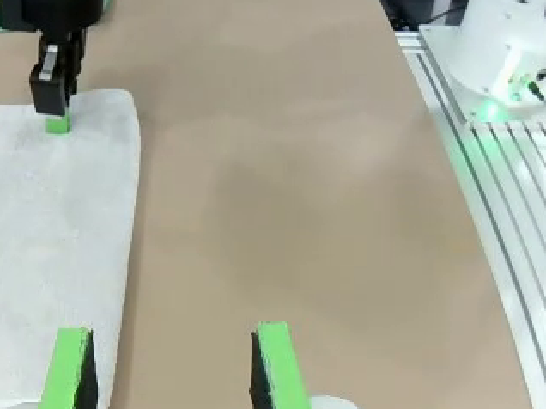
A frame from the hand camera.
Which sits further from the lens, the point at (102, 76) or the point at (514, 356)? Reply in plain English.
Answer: Of the point at (514, 356) and the point at (102, 76), the camera is farther from the point at (102, 76).
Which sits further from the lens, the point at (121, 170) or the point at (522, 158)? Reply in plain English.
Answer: Of the point at (522, 158) and the point at (121, 170), the camera is farther from the point at (522, 158).
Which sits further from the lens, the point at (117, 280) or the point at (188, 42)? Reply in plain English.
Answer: Of the point at (188, 42) and the point at (117, 280), the camera is farther from the point at (188, 42).
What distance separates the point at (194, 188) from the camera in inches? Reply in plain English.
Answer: The point at (194, 188) sits 21.8 in from the camera.
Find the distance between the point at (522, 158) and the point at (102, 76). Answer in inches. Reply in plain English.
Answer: Going straight from the point at (522, 158) to the point at (102, 76) covers 22.1 in.
